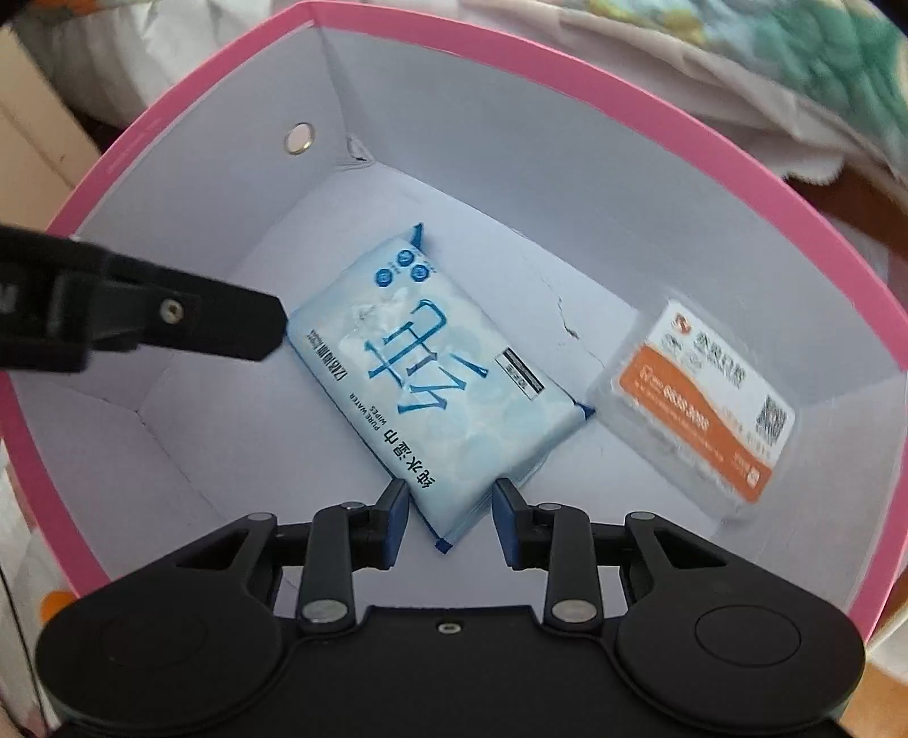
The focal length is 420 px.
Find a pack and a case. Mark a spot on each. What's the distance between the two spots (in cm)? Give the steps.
Pack: at (432, 375), depth ≈ 17.6 cm
Case: at (710, 403), depth ≈ 15.5 cm
Offset across the image ≈ 11.9 cm
Depth offset = 17.6 − 15.5 = 2.1 cm
Straight-line distance = √(offset across the image² + depth offset²) = √(11.9² + 2.1²) = 12.1 cm
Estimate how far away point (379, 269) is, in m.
0.197
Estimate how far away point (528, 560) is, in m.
0.096
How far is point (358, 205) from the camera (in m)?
0.221
